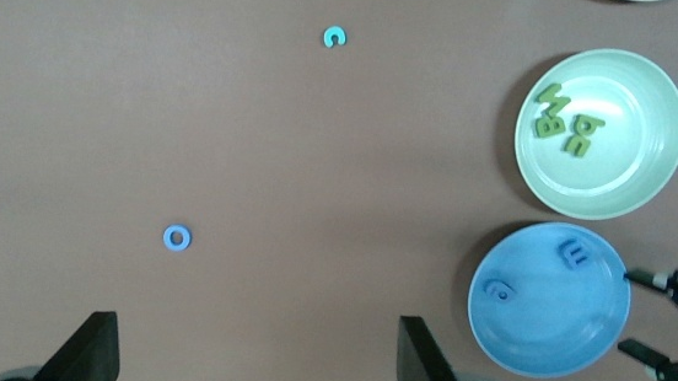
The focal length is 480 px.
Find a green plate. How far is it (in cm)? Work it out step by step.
Position in the image: (592, 171)
Opposite edges: (596, 49), (596, 219)
Size in pixels = 219 − 49 = 170 px
Physical size ≈ 19.8 cm
Depth = focal length × physical size ÷ size in pixels = 480 × 19.8 ÷ 170 = 55.9 cm
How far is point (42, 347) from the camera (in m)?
0.616
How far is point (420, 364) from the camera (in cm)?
12.2
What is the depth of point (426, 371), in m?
0.117
